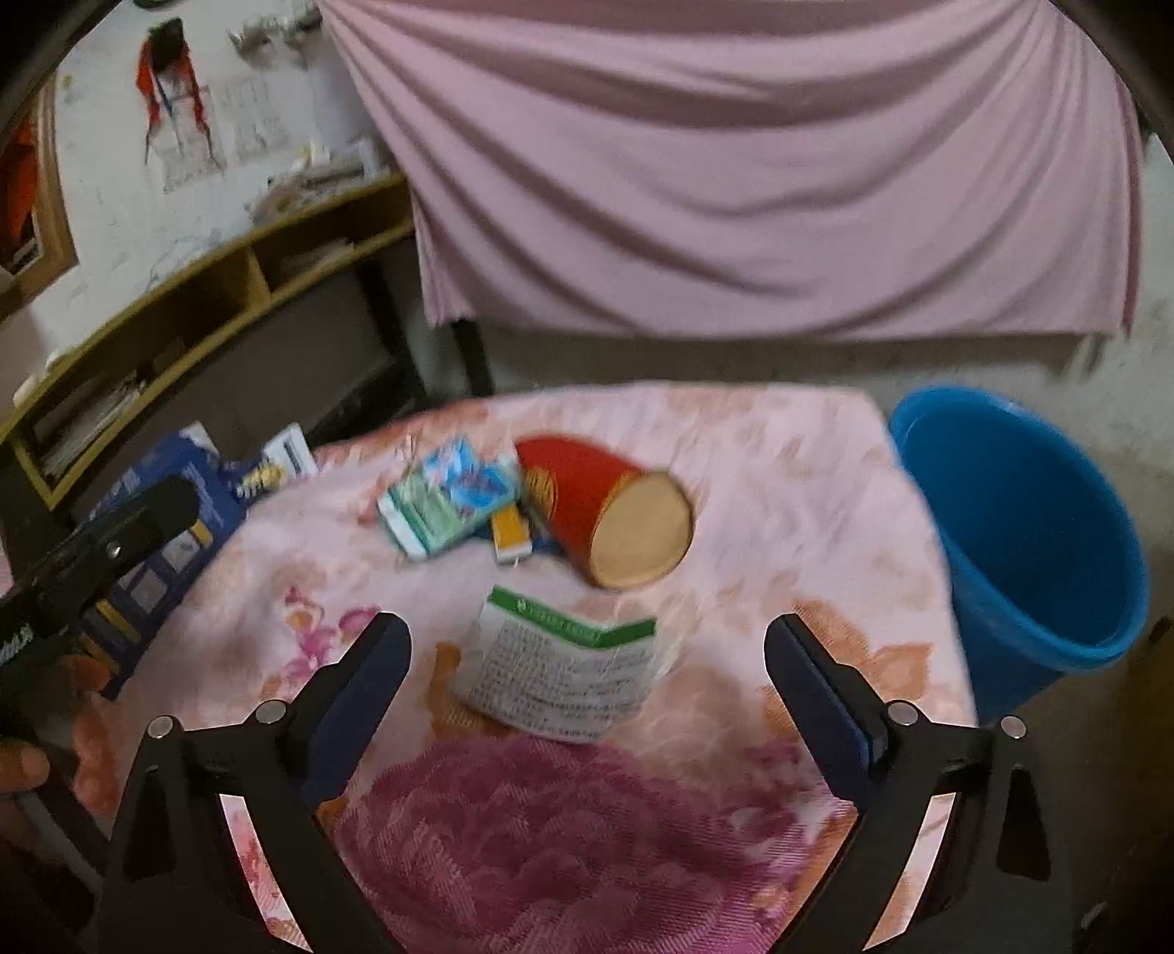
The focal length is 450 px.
Would the test x < width / 2 evaluate to true for the pink floral cloth near (x=771, y=469)? Answer in JSON.
=> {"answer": "no"}
Cropping in from just one edge, from which edge, bottom or top, would the red paper cup survive longer than the white-and-green packet near (x=565, y=671)? Answer in JSON.
=> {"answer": "bottom"}
If this photo were printed and then turned round through a half circle, which side would the pink floral cloth near (x=771, y=469) be on, left or right? Answer in JSON.
=> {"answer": "left"}
